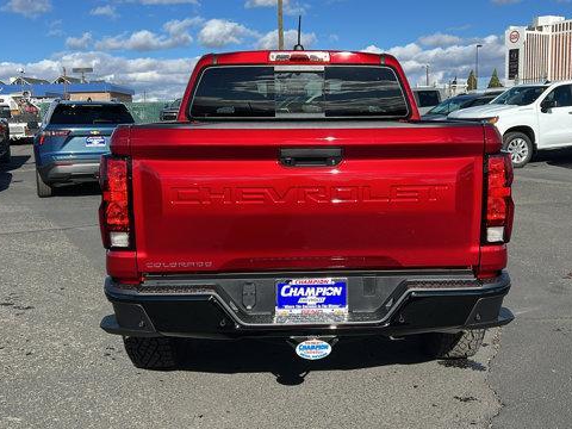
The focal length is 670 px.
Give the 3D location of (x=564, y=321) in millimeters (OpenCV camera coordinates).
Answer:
(2055, 788, 4895)

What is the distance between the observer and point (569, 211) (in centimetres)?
969

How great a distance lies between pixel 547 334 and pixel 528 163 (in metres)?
12.7

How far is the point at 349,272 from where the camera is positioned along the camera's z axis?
3264 millimetres

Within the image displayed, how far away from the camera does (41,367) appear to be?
4216 millimetres

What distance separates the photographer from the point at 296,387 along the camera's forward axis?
3856 millimetres

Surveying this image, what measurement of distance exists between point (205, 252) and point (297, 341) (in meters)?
0.64

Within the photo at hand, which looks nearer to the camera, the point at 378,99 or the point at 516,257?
the point at 378,99

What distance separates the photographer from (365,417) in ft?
11.4

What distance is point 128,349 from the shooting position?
397 cm

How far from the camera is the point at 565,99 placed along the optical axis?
1571 centimetres

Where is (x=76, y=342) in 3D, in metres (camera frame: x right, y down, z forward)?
(-1.42, 0.87, 4.63)

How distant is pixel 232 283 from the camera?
128 inches

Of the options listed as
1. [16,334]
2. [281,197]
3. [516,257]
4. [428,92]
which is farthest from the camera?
[428,92]

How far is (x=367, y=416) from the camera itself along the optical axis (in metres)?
3.49

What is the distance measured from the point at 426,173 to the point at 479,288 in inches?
25.0

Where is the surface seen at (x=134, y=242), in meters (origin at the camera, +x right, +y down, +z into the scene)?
(-0.72, 0.13, 3.24)

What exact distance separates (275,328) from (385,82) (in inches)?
94.9

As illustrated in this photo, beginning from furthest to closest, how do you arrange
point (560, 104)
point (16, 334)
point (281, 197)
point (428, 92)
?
point (428, 92), point (560, 104), point (16, 334), point (281, 197)

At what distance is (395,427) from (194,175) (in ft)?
5.25

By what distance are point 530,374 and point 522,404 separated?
426 millimetres

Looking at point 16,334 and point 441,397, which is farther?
point 16,334

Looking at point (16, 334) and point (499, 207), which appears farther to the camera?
point (16, 334)
